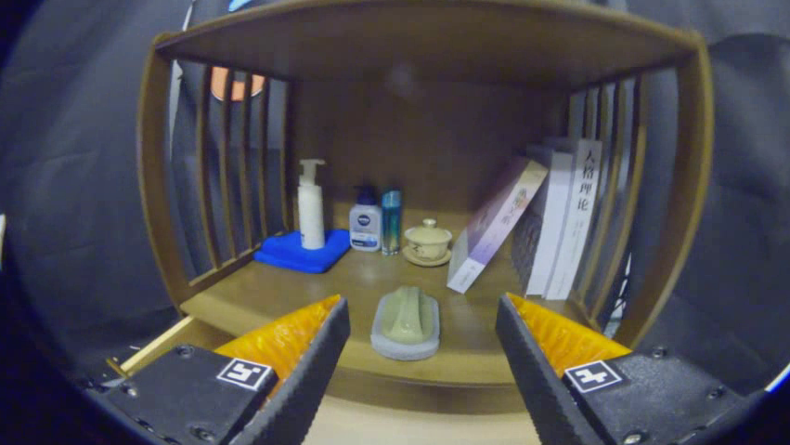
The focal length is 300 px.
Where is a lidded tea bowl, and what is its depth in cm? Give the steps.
Pixel: (428, 242)
Opposite edges: (406, 241), (451, 244)
Span in the image = √((451 - 406)² + (244 - 241)²) = 45 px
Actual span ≈ 7.4 cm
Distance from the camera = focal length · actual span / span in the image = 300 · 7.4 / 45 = 49.3 cm
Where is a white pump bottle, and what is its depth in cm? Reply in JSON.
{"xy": [311, 204], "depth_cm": 49.7}
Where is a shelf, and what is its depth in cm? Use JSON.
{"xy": [422, 34], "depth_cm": 27.4}
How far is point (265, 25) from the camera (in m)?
0.220
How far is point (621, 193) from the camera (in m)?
0.295
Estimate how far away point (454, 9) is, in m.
0.206
